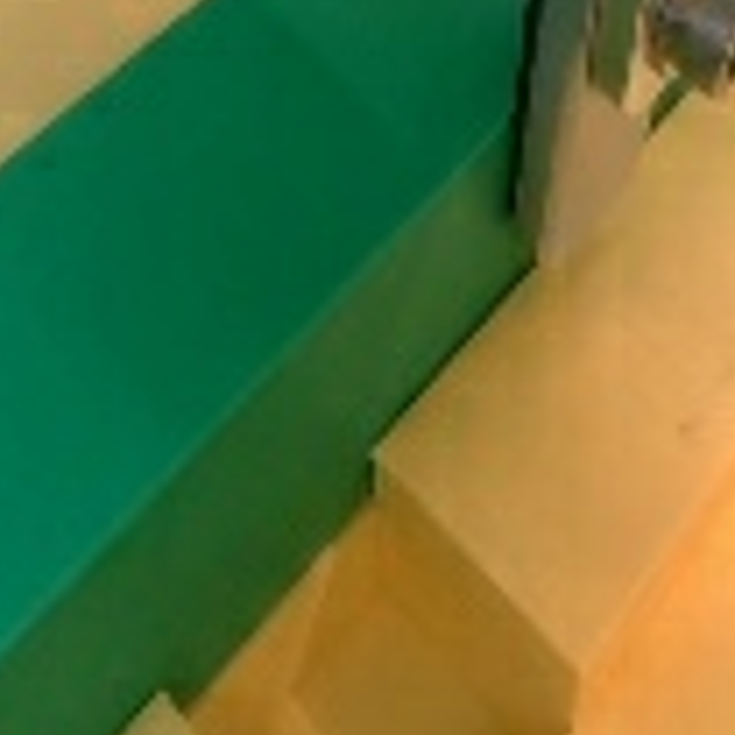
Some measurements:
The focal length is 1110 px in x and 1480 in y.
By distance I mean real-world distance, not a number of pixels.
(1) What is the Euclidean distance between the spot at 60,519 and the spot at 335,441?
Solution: 3.6cm
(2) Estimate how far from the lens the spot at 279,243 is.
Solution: 11.6cm
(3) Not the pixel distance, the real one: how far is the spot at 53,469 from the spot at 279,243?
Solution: 2.9cm
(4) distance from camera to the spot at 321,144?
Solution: 12.2cm
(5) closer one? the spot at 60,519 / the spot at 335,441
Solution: the spot at 60,519
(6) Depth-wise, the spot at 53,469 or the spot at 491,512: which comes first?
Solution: the spot at 53,469
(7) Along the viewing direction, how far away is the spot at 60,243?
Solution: 11.4cm
